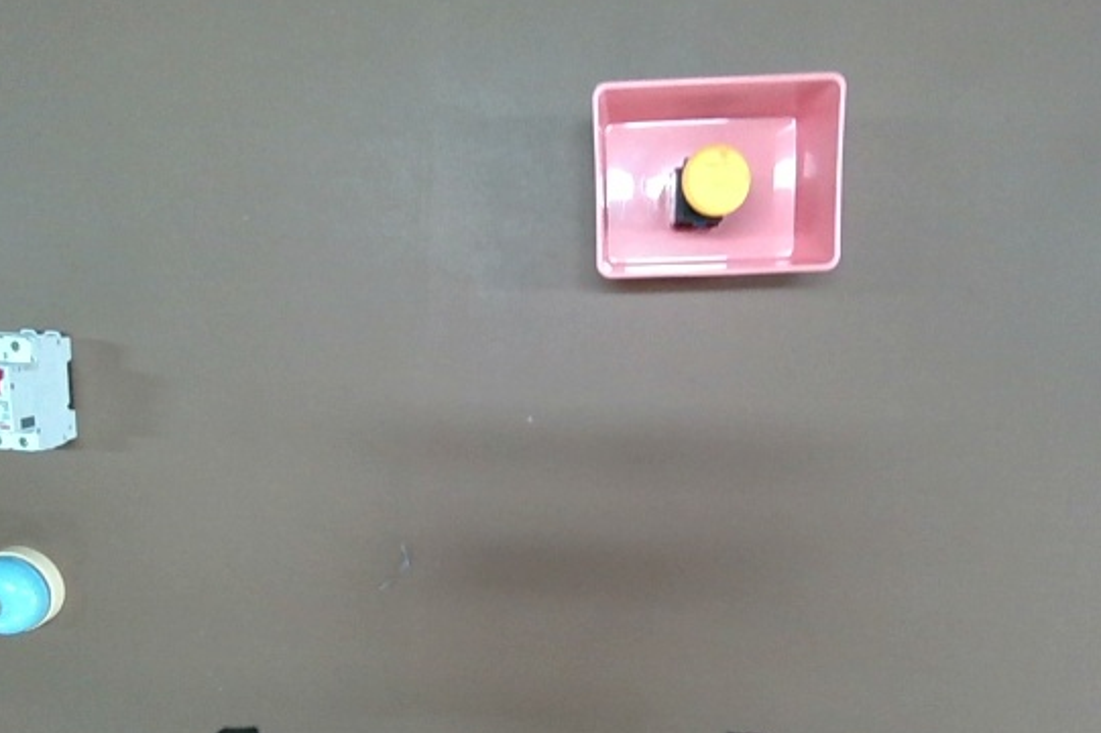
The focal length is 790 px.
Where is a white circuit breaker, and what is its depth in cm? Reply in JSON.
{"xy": [11, 393], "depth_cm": 50.4}
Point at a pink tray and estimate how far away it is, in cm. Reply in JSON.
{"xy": [784, 119], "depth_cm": 51.2}
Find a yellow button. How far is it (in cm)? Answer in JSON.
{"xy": [717, 174], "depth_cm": 44.5}
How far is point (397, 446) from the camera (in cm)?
57.0
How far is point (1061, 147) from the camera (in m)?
0.515
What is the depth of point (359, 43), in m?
0.512
